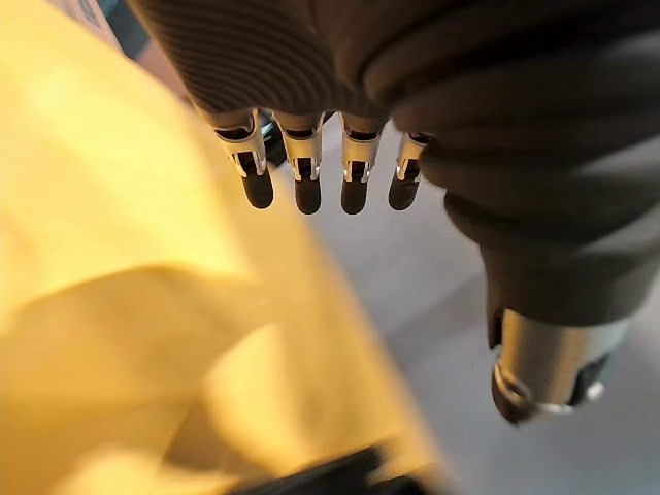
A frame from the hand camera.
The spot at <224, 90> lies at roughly 8 centimeters from the camera.
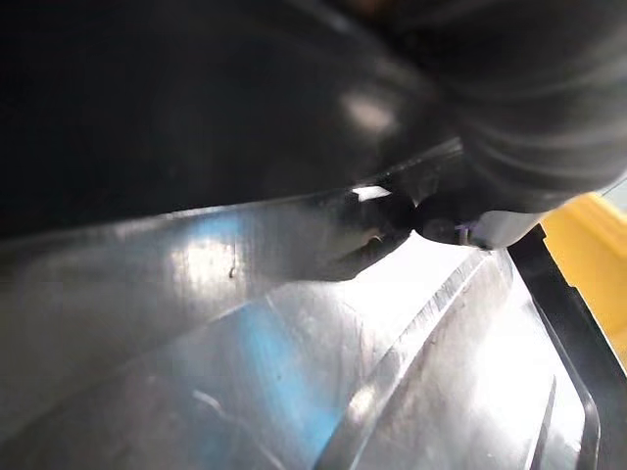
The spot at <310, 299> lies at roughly 8 centimeters from the camera.
